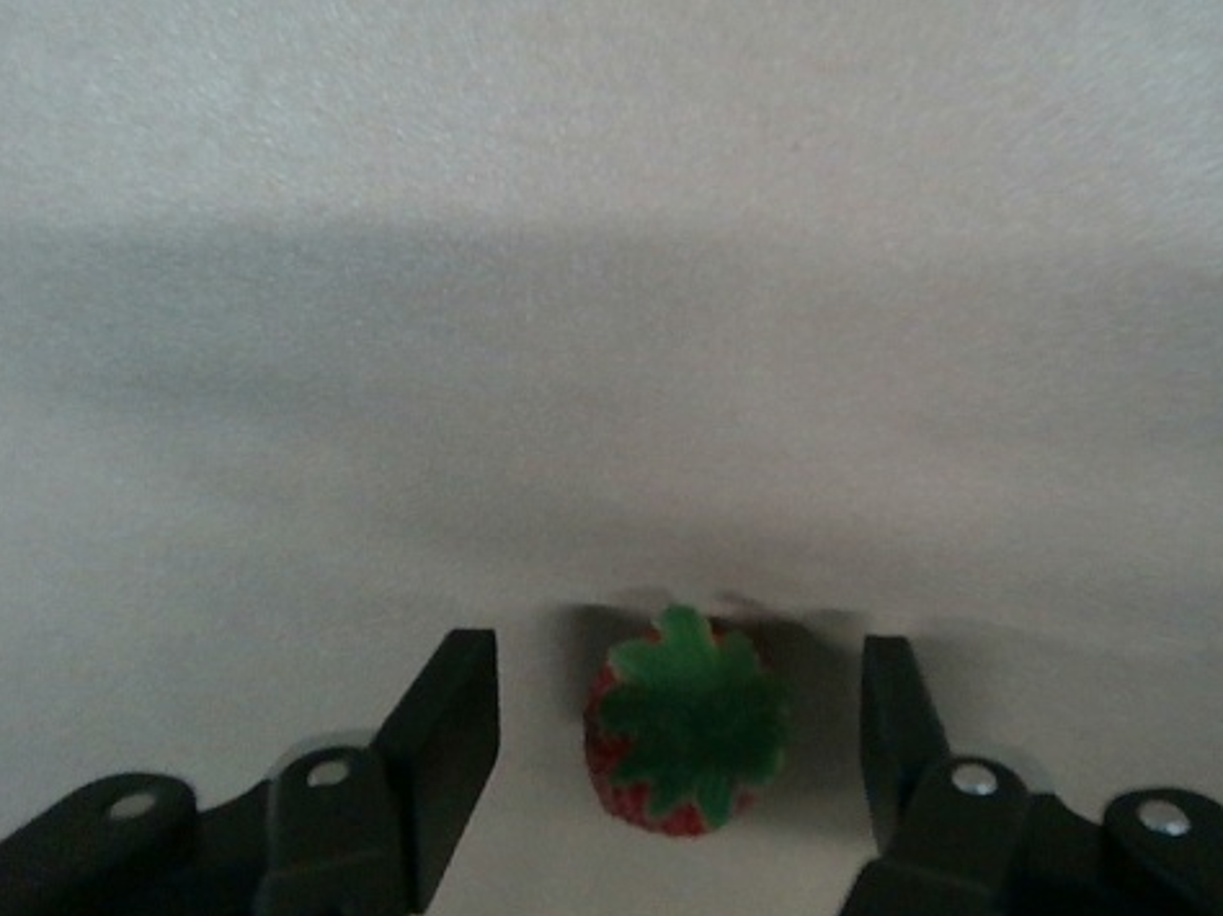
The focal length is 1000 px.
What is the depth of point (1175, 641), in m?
0.155
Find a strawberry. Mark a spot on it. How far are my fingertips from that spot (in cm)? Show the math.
Where the fingertips would meet: pixel (678, 719), depth ≈ 16.4 cm
Strawberry: pixel (682, 726), depth ≈ 14.9 cm
Ahead = object depth − fingertip depth = 14.9 − 16.4 = -1.5 cm
Right of the fingertips ≈ 0.2 cm
Down from the fingertips ≈ -0.5 cm
Distance = √(ahead² + right² + down²) = √((-1.5)² + 0.2² + (-0.5)²) = 1.6 cm
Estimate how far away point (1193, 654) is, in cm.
15.5
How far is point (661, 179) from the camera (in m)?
0.153
